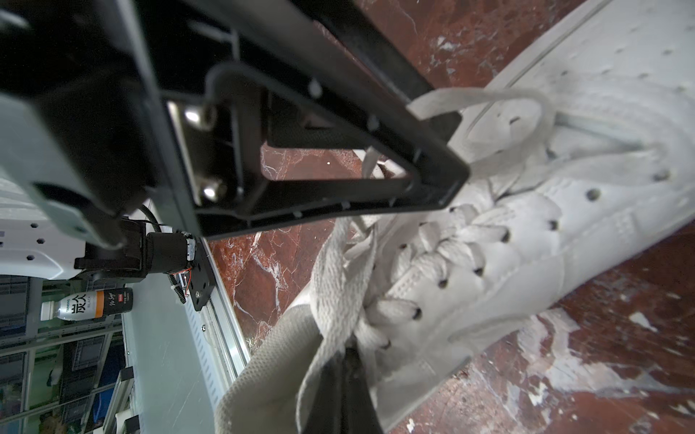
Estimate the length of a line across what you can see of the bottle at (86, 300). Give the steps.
Actual span ≈ 6.5 cm
Endpoints: (85, 291), (88, 318)
Span in pixels = √((88 - 85)² + (318 - 291)²) = 27 px
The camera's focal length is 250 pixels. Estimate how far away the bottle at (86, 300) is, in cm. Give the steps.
Distance = focal length × actual span / span in pixels = 250 × 6.5 / 27 = 60.2 cm
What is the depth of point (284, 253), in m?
0.279
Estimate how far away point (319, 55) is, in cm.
4.7
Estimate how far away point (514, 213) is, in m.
0.080
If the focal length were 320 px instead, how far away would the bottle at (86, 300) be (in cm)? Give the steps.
Distance = focal length × actual span / span in pixels = 320 × 6.5 / 27 = 77.0 cm
